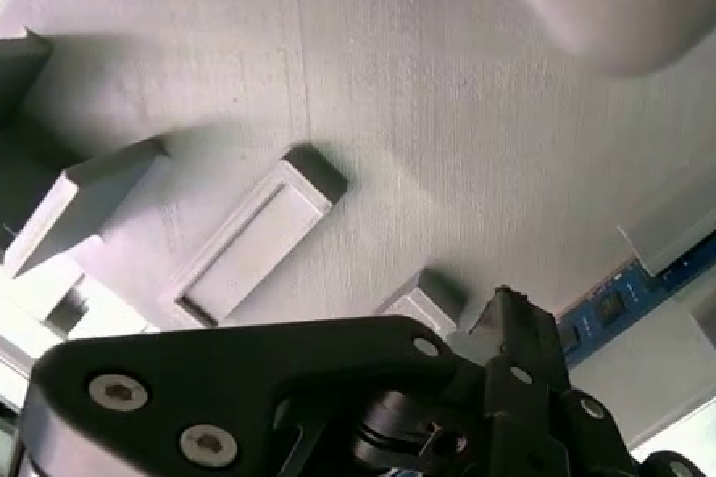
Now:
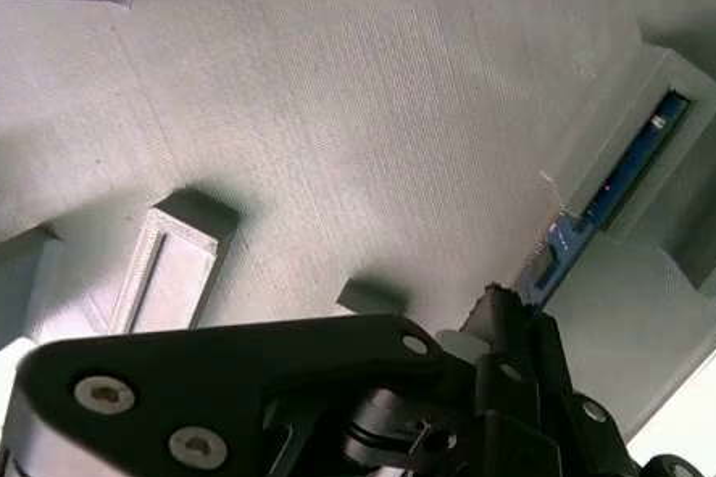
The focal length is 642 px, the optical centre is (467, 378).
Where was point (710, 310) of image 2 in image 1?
[711, 370]
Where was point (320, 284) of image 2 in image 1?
[397, 264]
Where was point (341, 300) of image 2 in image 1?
[413, 283]
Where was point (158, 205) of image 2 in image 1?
[286, 157]
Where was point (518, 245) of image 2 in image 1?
[578, 279]
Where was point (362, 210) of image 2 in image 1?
[458, 212]
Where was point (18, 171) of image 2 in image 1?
[154, 86]
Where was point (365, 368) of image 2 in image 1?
moved
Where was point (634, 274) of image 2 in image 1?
[662, 328]
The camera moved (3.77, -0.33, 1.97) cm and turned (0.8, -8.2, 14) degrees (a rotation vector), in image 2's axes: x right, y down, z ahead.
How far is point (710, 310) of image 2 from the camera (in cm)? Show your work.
In image 1: (711, 370)
Lens distortion: small
With the camera's turn undone = (711, 370) rotated by (-0.8, 8.2, -14) degrees = (813, 304)
Parallax in x = 813 - 710 = 103 px
Pixels from centre = 813 - 467 = 346 px
Depth = (focal length * move right - pixels from centre * move ahead) / parallax = (642 * 3.77 - 346 * 1.97) / 103 = (2420.34 - 681.62) / 103 = 1738.72 / 103 = 16.9 cm
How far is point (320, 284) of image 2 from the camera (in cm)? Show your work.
In image 1: (397, 264)
Lens distortion: small
With the camera's turn undone = (397, 264) rotated by (-0.8, 8.2, -14) degrees = (464, 283)
Parallax in x = 464 - 320 = 144 px
Pixels from centre = 464 - 467 = -3 px
Depth = (focal length * move right - pixels from centre * move ahead) / parallax = (642 * 3.77 - (-3) * 1.97) / 144 = (2420.34 - (-5.91)) / 144 = 2426.25 / 144 = 16.8 cm
